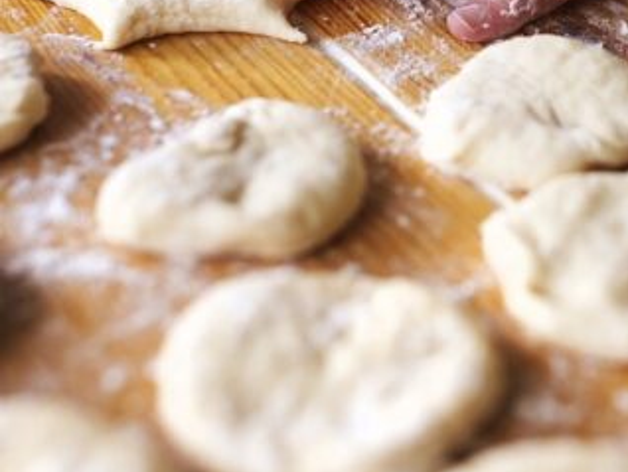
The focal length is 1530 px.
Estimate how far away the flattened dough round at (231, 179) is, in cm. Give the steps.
Edges: (108, 176), (368, 184)
Physical size ≈ 7.9 cm
Size in pixels = √((368 − 108)² + (184 − 176)²) = 260 px
Distance from the camera = focal length × physical size ÷ size in pixels = 1530 × 7.9 ÷ 260 = 46.5 cm
